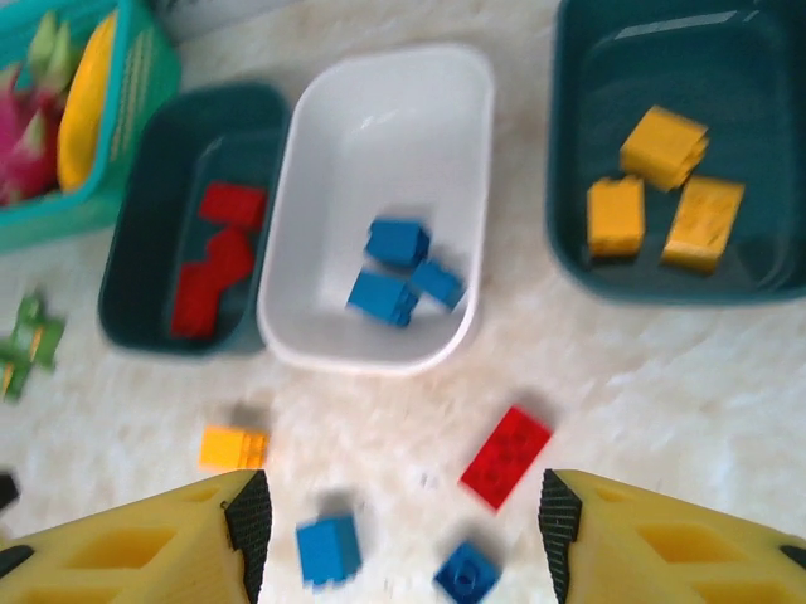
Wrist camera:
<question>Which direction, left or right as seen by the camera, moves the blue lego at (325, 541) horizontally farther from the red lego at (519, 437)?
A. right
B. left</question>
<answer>B</answer>
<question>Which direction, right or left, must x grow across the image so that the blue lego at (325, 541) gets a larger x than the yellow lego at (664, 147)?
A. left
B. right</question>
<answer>A</answer>
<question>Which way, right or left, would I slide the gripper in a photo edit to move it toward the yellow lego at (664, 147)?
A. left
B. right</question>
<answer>B</answer>
